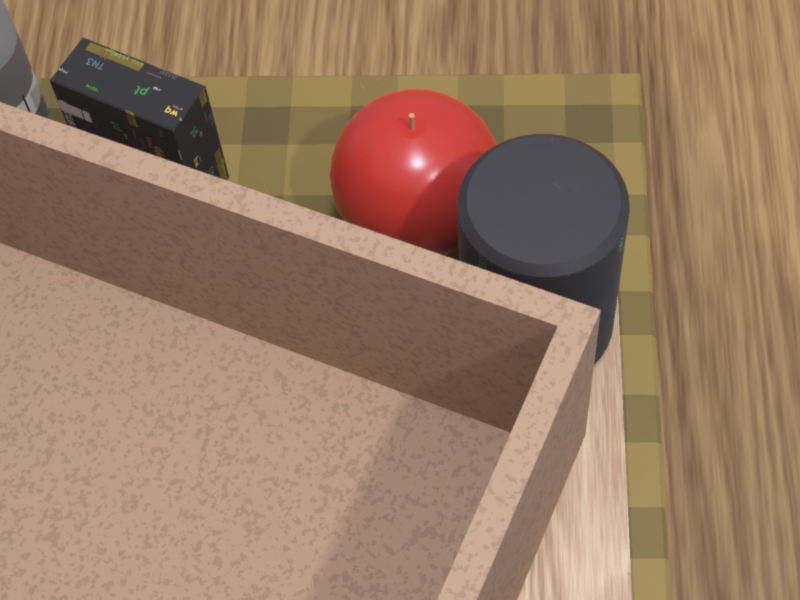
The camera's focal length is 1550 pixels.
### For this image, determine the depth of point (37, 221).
75.4 cm.

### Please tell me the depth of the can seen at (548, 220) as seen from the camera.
66.0 cm.

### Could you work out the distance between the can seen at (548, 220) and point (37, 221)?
25.7 cm.

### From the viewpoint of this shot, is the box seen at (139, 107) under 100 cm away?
Yes.

